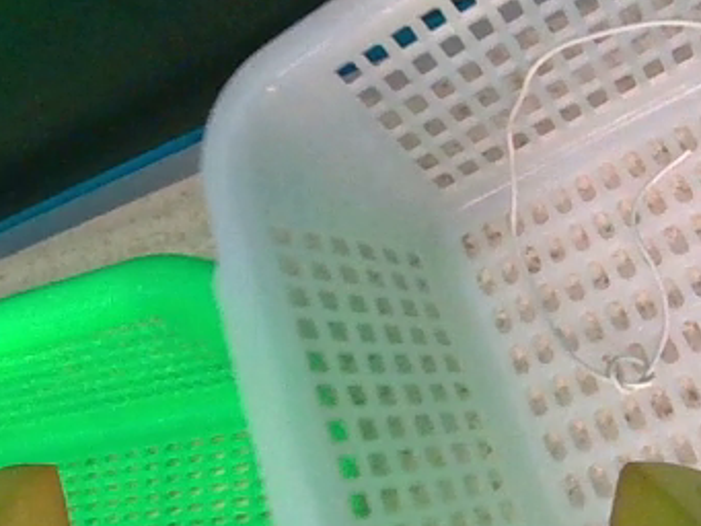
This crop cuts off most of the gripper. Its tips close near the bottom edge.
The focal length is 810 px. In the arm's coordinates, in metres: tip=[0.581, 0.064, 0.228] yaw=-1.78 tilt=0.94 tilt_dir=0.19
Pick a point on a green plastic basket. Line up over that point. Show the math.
Green plastic basket: at (97, 374)
Going straight down, the gripper lands at: (630, 515)
Offset right in the image ≈ -0.190 m
Offset up in the image ≈ 0.055 m
Image right, in the arm's axes = (cos(yaw), sin(yaw)) = (cos(-1.78), sin(-1.78)) = (-0.208, -0.978)
Image up, in the arm's axes = (-sin(yaw), cos(yaw)) = (0.978, -0.208)
Move = offset right · image right + offset up · image up = -0.190 · (-0.208, -0.978) + 0.055 · (0.978, -0.208) = (0.093, 0.174) m
New position = tip + move = (0.581, 0.064) + (0.093, 0.174) = (0.674, 0.238) m
Length of the move = √(0.093² + 0.174²) = 0.197 m
Lined up before the move (within 0.02 m)? 0.197 ≥ 0.02, so no
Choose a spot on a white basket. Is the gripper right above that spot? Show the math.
White basket: at (443, 455)
Going straight down, the gripper lands at: (630, 515)
Offset right in the image ≈ -0.046 m
Offset up in the image ≈ 0.018 m
Image right, in the arm's axes = (cos(yaw), sin(yaw)) = (cos(-1.78), sin(-1.78)) = (-0.208, -0.978)
Image up, in the arm's axes = (-sin(yaw), cos(yaw)) = (0.978, -0.208)
Move = offset right · image right + offset up · image up = -0.046 · (-0.208, -0.978) + 0.018 · (0.978, -0.208) = (0.027, 0.041) m
New position = tip + move = (0.581, 0.064) + (0.027, 0.041) = (0.608, 0.105) m
Length of the move = √(0.027² + 0.041²) = 0.049 m
Lined up (within 0.02 m)? 0.049 ≥ 0.02, so no
